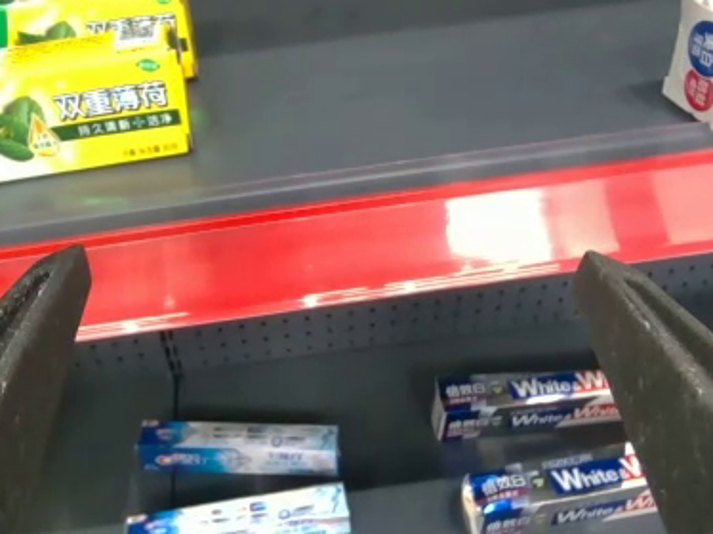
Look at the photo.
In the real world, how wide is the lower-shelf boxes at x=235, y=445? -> 0.047 m.
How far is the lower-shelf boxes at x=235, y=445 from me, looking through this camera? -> 0.595 m.
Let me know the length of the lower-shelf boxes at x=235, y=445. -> 0.193 m.
